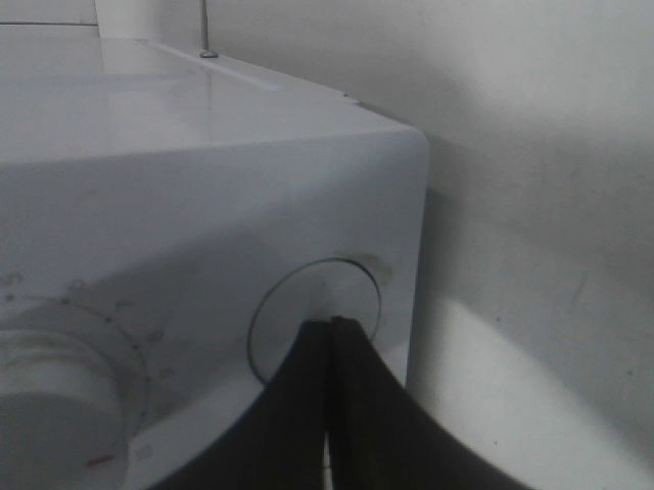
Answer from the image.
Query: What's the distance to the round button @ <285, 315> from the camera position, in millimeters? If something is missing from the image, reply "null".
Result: 117 mm
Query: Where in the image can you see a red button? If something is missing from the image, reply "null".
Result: null
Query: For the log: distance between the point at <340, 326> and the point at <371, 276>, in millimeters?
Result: 19 mm
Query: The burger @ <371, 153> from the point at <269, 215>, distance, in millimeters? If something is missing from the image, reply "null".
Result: null
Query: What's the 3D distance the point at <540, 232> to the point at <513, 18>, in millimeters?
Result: 49 mm
